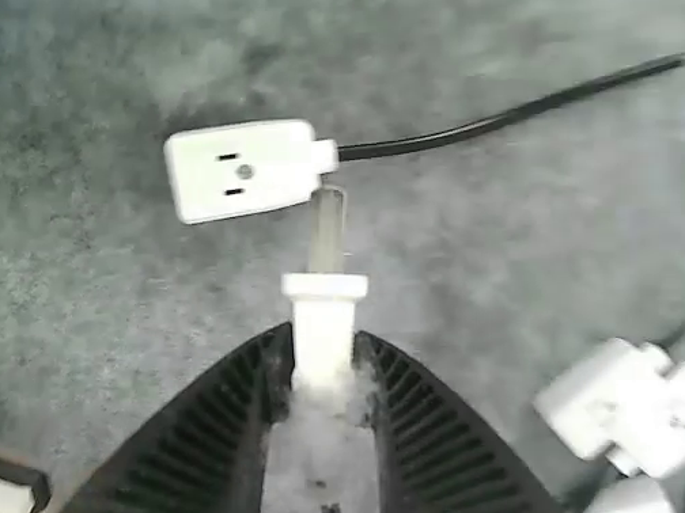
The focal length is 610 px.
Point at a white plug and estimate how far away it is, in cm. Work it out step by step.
Location: (229, 171)
Opposite edges: (170, 180), (337, 152)
Apparent span = √((337 − 170)² + (180 − 152)²) = 169 px
Real span ≈ 5.7 cm
Depth = focal length × real span / apparent span = 610 × 5.7 / 169 = 20.6 cm
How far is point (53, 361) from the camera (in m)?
0.240
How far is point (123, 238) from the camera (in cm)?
22.8
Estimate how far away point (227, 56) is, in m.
0.211
